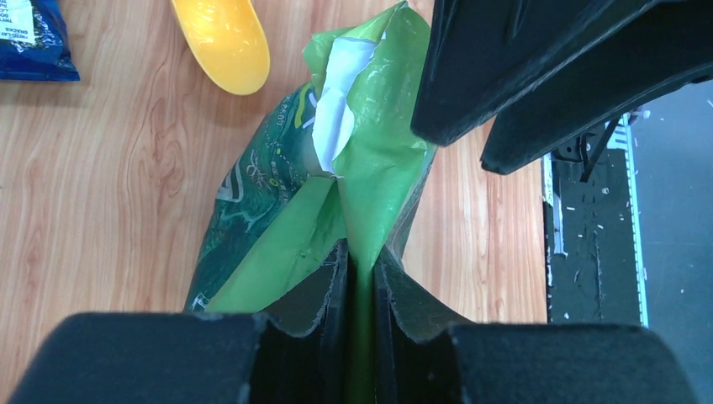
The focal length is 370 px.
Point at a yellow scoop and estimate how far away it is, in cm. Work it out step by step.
Position in the image: (221, 27)
Edge pixels: (194, 54), (260, 25)
Apparent size = √((260 − 194)² + (54 − 25)²) = 72 px
Actual size ≈ 5.8 cm
Depth = focal length × actual size ÷ apparent size = 370 × 5.8 ÷ 72 = 29.8 cm
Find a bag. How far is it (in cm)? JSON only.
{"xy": [35, 58], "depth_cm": 23.6}
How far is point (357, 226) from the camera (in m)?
0.121
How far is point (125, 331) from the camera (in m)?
0.032
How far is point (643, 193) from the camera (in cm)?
42.8
